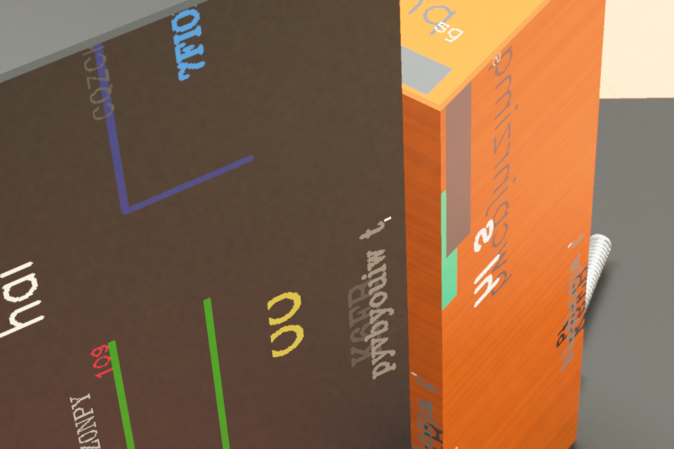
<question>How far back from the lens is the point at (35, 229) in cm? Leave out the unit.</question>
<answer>32.1</answer>
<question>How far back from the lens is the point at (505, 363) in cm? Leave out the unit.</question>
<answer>56.3</answer>
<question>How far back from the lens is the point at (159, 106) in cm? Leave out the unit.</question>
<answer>31.8</answer>
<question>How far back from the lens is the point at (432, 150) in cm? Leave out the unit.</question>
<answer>47.3</answer>
